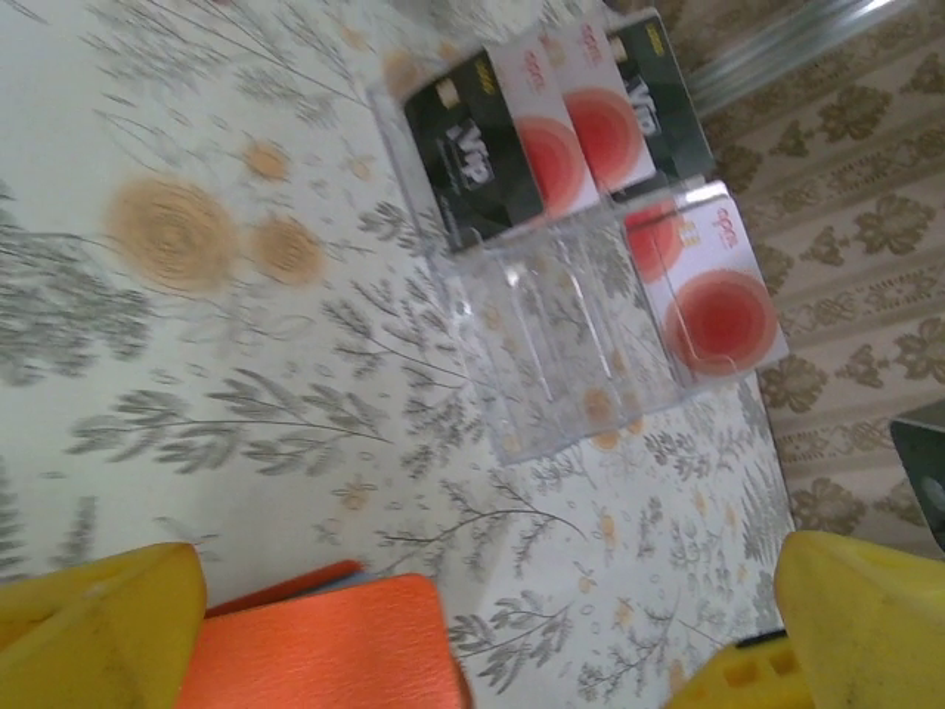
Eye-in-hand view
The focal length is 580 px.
**Question:** For alignment with the credit cards located at (554, 148), how should the TCP move across and up or down in its own frame, in inches?
**Answer:** Right by 1.4 inches, then up by 1.6 inches

**Question:** How far to go forward till I'm level with the credit cards located at (554, 148), in inches?
**Answer:** 8.9 inches

